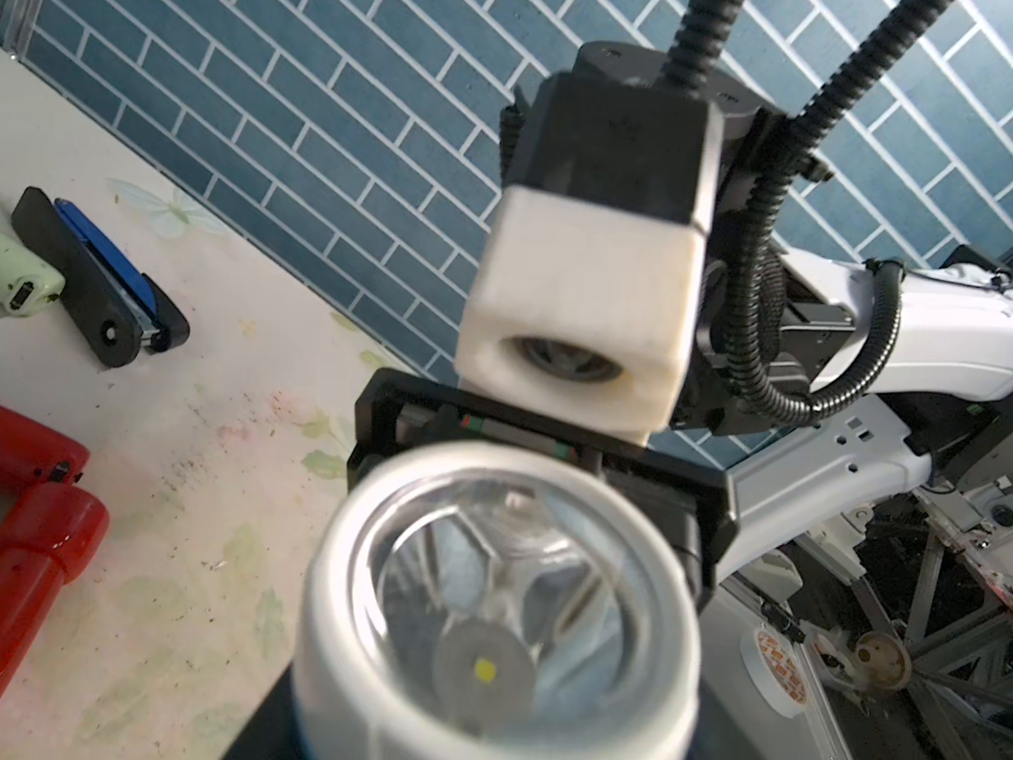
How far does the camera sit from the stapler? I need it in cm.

roughly 39.6 cm

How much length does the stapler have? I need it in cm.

roughly 14.8 cm

